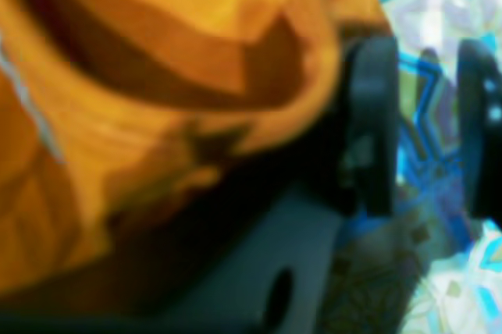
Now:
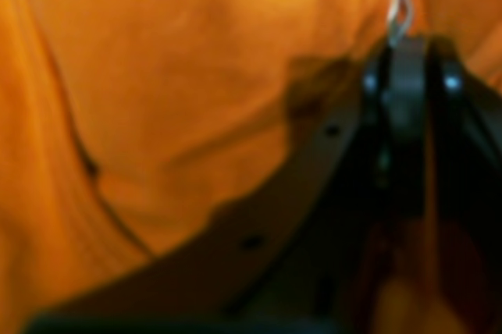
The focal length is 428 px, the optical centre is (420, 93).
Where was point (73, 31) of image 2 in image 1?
out of view
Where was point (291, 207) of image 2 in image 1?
on the gripper
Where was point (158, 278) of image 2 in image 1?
on the gripper
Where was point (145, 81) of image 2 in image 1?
out of view
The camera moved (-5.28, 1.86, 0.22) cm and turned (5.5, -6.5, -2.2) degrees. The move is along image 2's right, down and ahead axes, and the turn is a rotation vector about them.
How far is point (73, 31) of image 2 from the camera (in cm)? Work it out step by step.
In image 1: out of view, so can't triangulate
Estimated depth ≈ 10.8 cm
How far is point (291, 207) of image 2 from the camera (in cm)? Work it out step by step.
In image 1: it moves with the camera, so can't triangulate
Estimated depth ≈ 6.5 cm
